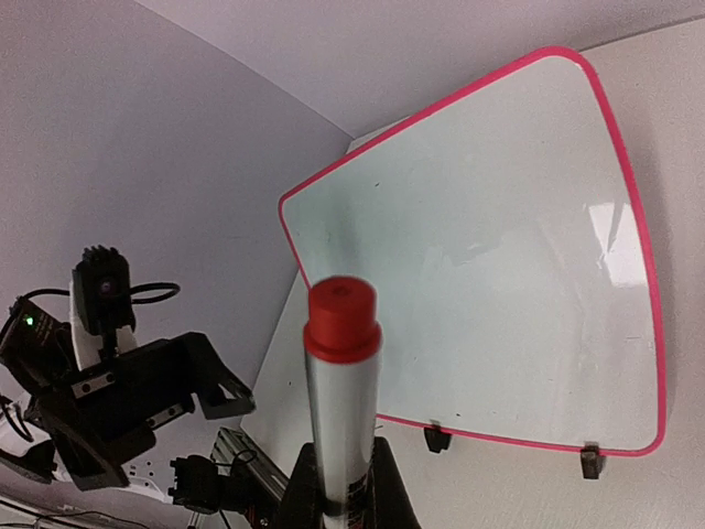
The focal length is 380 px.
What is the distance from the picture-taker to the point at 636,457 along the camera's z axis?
0.209 metres

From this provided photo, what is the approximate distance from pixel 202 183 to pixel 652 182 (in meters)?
0.740

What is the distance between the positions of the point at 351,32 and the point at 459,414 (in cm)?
62.1

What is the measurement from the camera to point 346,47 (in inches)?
24.86

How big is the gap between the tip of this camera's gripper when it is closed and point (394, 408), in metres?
0.322

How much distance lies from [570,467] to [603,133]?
0.262 metres

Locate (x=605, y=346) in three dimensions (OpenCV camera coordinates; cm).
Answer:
(17.1, 5.4, 20.6)

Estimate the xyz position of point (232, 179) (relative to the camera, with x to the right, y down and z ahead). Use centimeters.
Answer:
(-23.6, -18.0, 75.5)

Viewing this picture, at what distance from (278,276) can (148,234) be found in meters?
0.290

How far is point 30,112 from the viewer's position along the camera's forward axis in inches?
19.90

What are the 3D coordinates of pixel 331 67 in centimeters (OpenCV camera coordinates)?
(-3.0, -40.2, 70.2)

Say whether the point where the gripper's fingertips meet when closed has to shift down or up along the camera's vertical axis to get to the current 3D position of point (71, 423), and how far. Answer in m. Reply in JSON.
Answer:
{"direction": "down", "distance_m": 0.035}

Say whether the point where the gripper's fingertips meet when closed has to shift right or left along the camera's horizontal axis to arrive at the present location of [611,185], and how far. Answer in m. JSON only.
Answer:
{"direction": "right", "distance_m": 0.148}

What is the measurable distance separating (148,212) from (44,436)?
0.471m

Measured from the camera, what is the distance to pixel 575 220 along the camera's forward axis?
0.645ft

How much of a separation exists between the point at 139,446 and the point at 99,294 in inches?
4.34

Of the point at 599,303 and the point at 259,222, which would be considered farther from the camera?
the point at 259,222

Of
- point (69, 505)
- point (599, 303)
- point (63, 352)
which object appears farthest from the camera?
point (69, 505)

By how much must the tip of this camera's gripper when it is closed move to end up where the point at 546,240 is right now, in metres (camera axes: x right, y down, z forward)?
(0.127, -0.067, 0.122)

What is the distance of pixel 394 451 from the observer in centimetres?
40.9

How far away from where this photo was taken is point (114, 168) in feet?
2.013

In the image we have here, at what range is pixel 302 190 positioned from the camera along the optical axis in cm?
37.5

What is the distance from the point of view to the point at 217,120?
73.4 centimetres

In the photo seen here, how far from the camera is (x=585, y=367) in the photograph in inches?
8.70

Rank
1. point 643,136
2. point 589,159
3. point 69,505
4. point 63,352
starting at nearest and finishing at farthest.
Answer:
point 589,159 < point 63,352 < point 643,136 < point 69,505

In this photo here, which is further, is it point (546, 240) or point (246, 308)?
point (246, 308)
